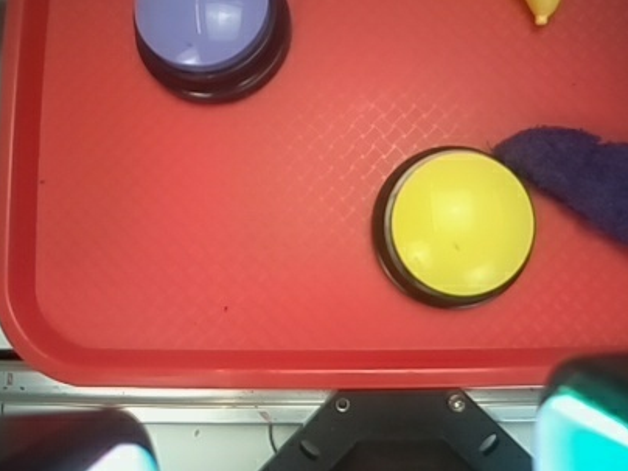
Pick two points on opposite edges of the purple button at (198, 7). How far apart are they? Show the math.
Real span: about 6.9 cm
Edges: (136, 7), (268, 7)
Apparent span = 268 - 136 = 132 px
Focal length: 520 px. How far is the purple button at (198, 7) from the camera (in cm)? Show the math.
Depth = focal length * real span / apparent span = 520 * 6.9 / 132 = 27.2 cm
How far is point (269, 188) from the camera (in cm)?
28.1
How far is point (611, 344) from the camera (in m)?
0.279
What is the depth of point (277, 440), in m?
0.277
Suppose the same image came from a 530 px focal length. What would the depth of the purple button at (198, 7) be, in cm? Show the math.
Depth = focal length * real span / apparent span = 530 * 6.9 / 132 = 27.7 cm
